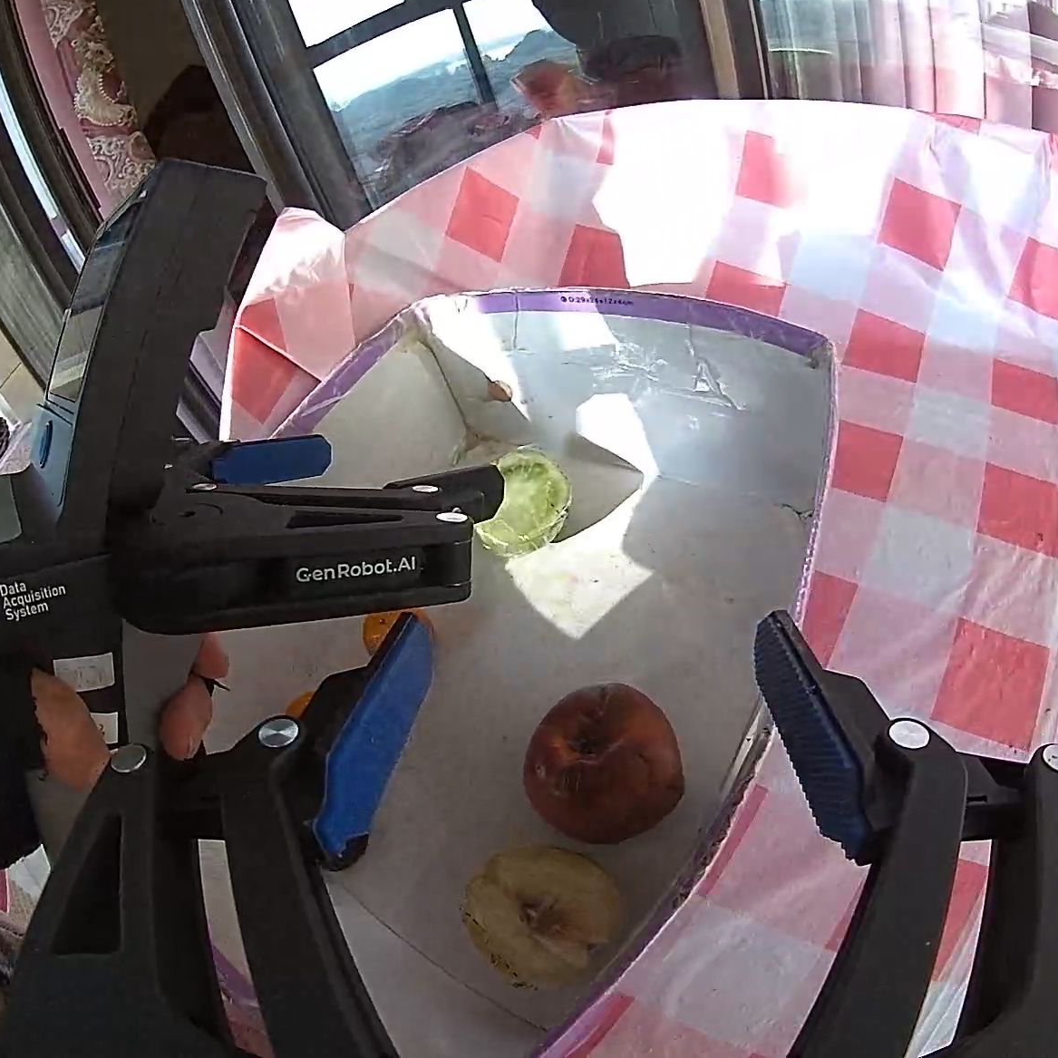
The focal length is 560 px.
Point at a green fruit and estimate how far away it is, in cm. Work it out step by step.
Position in the image: (525, 501)
Opposite edges: (512, 558), (539, 452)
Apparent span = sqrt((539 - 512)**2 + (558 - 452)**2) = 109 px
True span ~ 6.2 cm
Depth = focal length * true span / apparent span = 560 * 6.2 / 109 = 31.9 cm
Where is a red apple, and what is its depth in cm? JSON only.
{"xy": [602, 764], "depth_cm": 18.0}
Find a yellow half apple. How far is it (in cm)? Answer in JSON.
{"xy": [541, 914], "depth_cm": 16.6}
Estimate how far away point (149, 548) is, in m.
0.085
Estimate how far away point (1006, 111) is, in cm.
39.1
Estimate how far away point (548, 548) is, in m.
0.318
